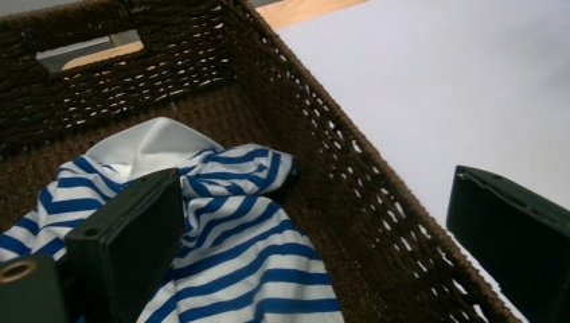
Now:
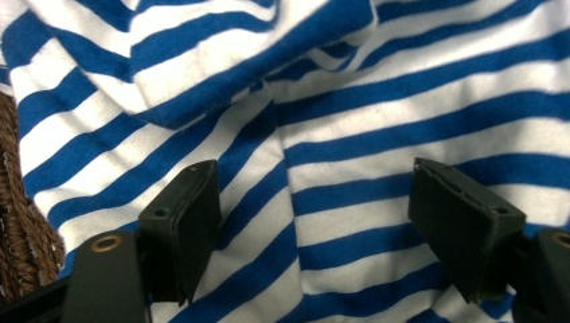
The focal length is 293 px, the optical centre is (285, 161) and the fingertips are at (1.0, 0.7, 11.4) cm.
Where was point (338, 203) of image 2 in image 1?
[204, 315]
